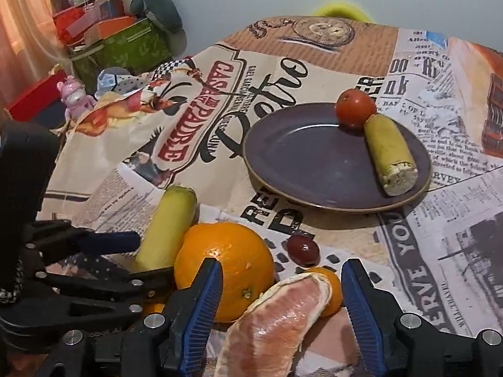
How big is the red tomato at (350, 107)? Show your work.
Real span ≈ 4.2 cm
Endpoints: (338, 98), (367, 120)
Span in the image = √((367 - 338)² + (120 - 98)²) = 36 px
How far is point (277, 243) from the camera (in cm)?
23.5
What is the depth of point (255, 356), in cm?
14.4
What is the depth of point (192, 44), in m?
1.464
